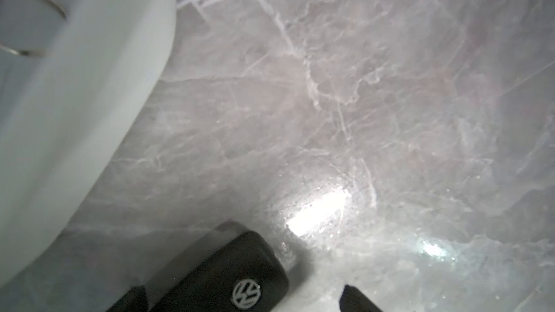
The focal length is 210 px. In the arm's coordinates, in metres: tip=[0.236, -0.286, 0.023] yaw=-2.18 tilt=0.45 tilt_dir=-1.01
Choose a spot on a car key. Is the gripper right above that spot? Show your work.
Car key: at (217, 301)
Spot straight below the gripper: (248, 297)
Offset right in the image ≈ -0.014 m
Offset up in the image ≈ 0.002 m
Image right, in the arm's axes = (cos(yaw), sin(yaw)) = (cos(-2.18), sin(-2.18)) = (-0.572, -0.820)
Image up, in the arm's axes = (-sin(yaw), cos(yaw)) = (0.820, -0.572)
Move = offset right × image right + offset up × image up = -0.014 × (-0.572, -0.820) + 0.002 × (0.820, -0.572) = (0.010, 0.010) m
Target = tip + move = (0.236, -0.286) + (0.010, 0.010) = (0.246, -0.276) m
Distance to move = √(0.010² + 0.010²) = 0.014 m
Lined up (within 0.02 m)? 0.014 < 0.02, so yes
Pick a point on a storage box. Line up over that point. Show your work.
Storage box: at (68, 116)
Spot straight below the gripper: (248, 297)
Offset right in the image ≈ -0.071 m
Offset up in the image ≈ 0.074 m
Image right, in the arm's axes = (cos(yaw), sin(yaw)) = (cos(-2.18), sin(-2.18)) = (-0.572, -0.820)
Image up, in the arm's axes = (-sin(yaw), cos(yaw)) = (0.820, -0.572)
Move = offset right × image right + offset up × image up = -0.071 × (-0.572, -0.820) + 0.074 × (0.820, -0.572) = (0.101, 0.016) m
Target = tip + move = (0.236, -0.286) + (0.101, 0.016) = (0.337, -0.270) m
Distance to move = √(0.101² + 0.016²) = 0.102 m
Lined up before moving (within 0.02 m)? 0.102 ≥ 0.02, so no
